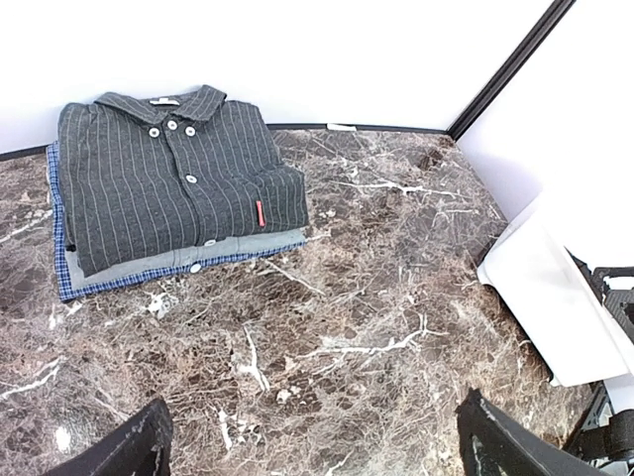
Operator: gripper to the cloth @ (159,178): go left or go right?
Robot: left
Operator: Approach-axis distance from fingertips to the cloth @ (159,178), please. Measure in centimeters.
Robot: about 23.5 cm
